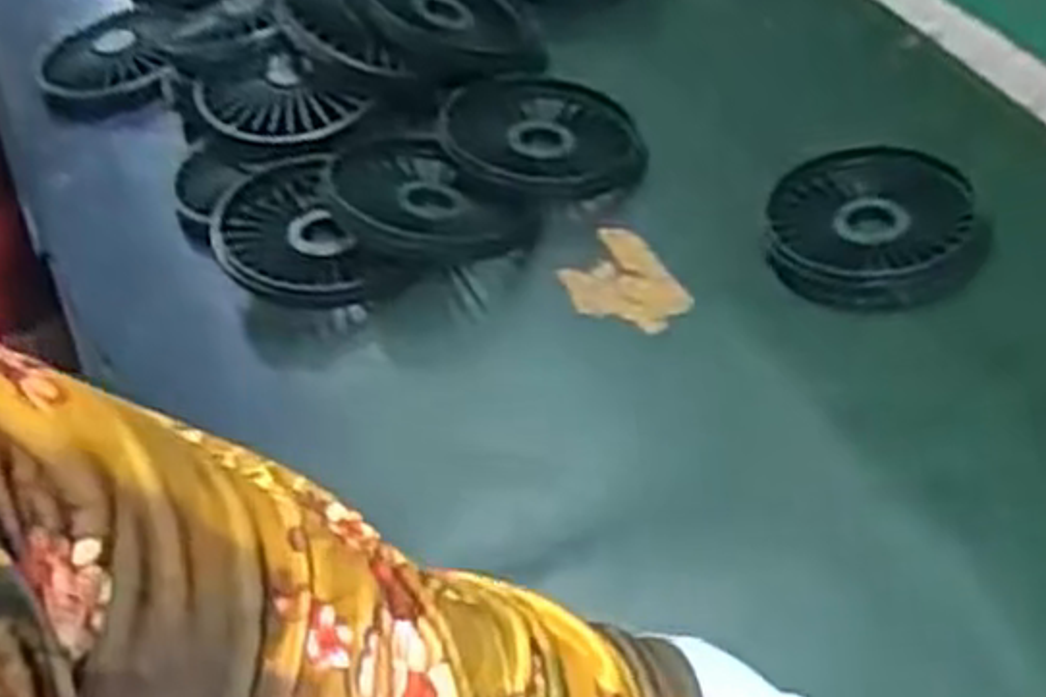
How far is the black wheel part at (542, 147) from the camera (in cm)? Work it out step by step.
Endpoints: (437, 136), (643, 138)
True size ~ 9.2 cm
Apparent size = sqrt((643 - 437)**2 + (138 - 136)**2) = 206 px
Focal length ~ 1330 px
Depth = focal length * true size / apparent size = 1330 * 9.2 / 206 = 59.4 cm
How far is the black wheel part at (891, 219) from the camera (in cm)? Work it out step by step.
Endpoints: (765, 227), (991, 227)
True size ~ 9.1 cm
Apparent size = 991 - 765 = 226 px
Depth = focal length * true size / apparent size = 1330 * 9.1 / 226 = 53.6 cm
